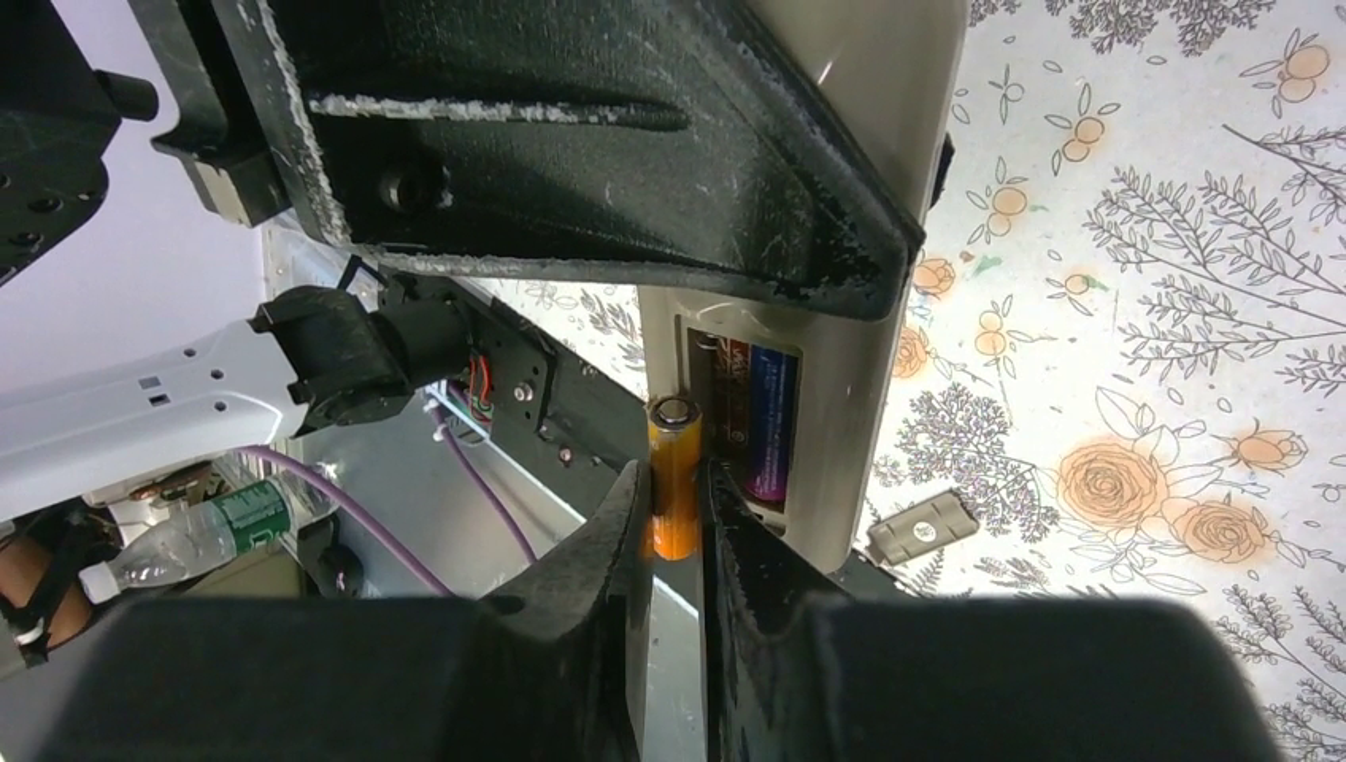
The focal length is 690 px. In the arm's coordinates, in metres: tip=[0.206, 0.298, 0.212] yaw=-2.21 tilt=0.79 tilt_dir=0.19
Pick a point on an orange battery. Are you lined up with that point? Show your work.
Orange battery: at (675, 473)
Spot straight below the gripper: (959, 290)
Error right in the image ≈ 0.007 m (as if seen from straight overhead; perspective puts the point's pixel left of the landing spot)
Error up in the image ≈ 0.005 m (as if seen from straight overhead; perspective puts the point's pixel below the landing spot)
Image right, in the arm's axes = (cos(yaw), sin(yaw)) = (cos(-2.21), sin(-2.21)) = (-0.597, -0.803)
Image up, in the arm's axes = (-sin(yaw), cos(yaw)) = (0.803, -0.597)
Move = error right × image right + error up × image up = 0.007 × (-0.597, -0.803) + 0.005 × (0.803, -0.597) = (0.000, -0.009) m
New position = tip + move = (0.206, 0.298) + (0.000, -0.009) = (0.206, 0.289) m
Distance to move = √(0.000² + (-0.009)²) = 0.009 m
Lined up (within 0.02 m)? 0.009 < 0.02, so yes
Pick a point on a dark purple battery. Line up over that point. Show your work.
Dark purple battery: at (772, 421)
Spot straight below the gripper: (959, 290)
Error right in the image ≈ 0.023 m (as if seen from straight overhead; perspective puts the point's pixel left of the landing spot)
Error up in the image ≈ 0.018 m (as if seen from straight overhead; perspective puts the point's pixel below the landing spot)
Image right, in the arm's axes = (cos(yaw), sin(yaw)) = (cos(-2.21), sin(-2.21)) = (-0.597, -0.803)
Image up, in the arm's axes = (-sin(yaw), cos(yaw)) = (0.803, -0.597)
Move = error right × image right + error up × image up = 0.023 × (-0.597, -0.803) + 0.018 × (0.803, -0.597) = (0.001, -0.029) m
New position = tip + move = (0.206, 0.298) + (0.001, -0.029) = (0.207, 0.269) m
Distance to move = √(0.001² + (-0.029)²) = 0.029 m
Lined up before the move (within 0.02 m)? 0.029 ≥ 0.02, so no
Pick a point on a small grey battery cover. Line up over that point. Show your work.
Small grey battery cover: at (921, 527)
Spot straight below the gripper: (959, 290)
Error right in the image ≈ -0.001 m
Error up in the image ≈ -0.124 m
Image right, in the arm's axes = (cos(yaw), sin(yaw)) = (cos(-2.21), sin(-2.21)) = (-0.597, -0.803)
Image up, in the arm's axes = (-sin(yaw), cos(yaw)) = (0.803, -0.597)
Move = error right × image right + error up × image up = -0.001 × (-0.597, -0.803) + (-0.124) × (0.803, -0.597) = (-0.099, 0.075) m
New position = tip + move = (0.206, 0.298) + (-0.099, 0.075) = (0.107, 0.373) m
Distance to move = √((-0.099)² + 0.075²) = 0.124 m
Lined up before the move (within 0.02 m)? 0.124 ≥ 0.02, so no
